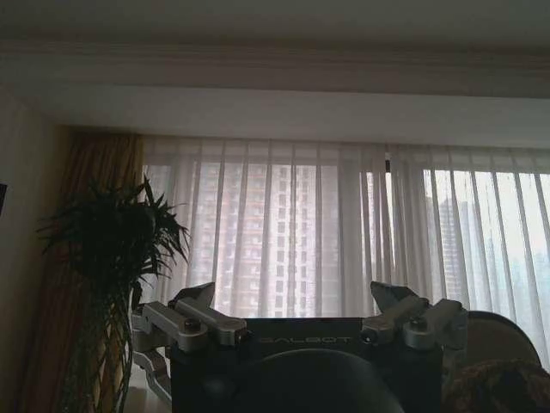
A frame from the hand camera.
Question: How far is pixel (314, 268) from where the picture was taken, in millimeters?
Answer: roughly 2507 mm

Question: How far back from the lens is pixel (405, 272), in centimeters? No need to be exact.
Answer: roughly 252 cm

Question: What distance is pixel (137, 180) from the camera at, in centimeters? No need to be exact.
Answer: roughly 254 cm

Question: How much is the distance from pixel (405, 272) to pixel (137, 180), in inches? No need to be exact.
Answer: roughly 83 in

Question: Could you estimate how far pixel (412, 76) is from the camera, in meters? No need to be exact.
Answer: roughly 1.90 m

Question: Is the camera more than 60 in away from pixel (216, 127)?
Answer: yes

